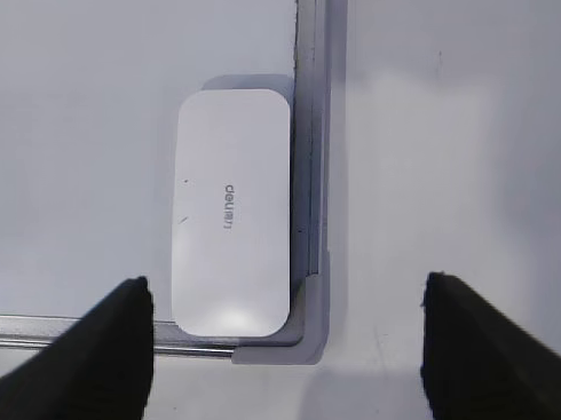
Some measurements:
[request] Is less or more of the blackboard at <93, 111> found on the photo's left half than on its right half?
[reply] More.
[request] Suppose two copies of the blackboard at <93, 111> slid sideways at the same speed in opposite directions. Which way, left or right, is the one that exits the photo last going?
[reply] Right.
